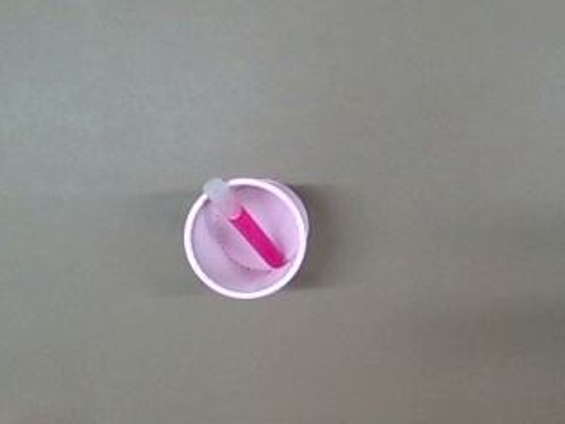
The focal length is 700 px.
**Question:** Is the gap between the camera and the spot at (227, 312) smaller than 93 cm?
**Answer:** Yep.

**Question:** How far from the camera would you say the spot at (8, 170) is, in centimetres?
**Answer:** Looks like 63.5 cm.

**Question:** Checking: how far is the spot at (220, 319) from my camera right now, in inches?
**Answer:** 24.7 in or so.

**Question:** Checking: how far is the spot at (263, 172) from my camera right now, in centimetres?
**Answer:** Around 61.4 cm.

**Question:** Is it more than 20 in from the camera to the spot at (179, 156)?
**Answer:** Yep.

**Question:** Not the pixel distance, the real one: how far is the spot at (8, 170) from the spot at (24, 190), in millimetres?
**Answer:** Estimated: 22 mm.

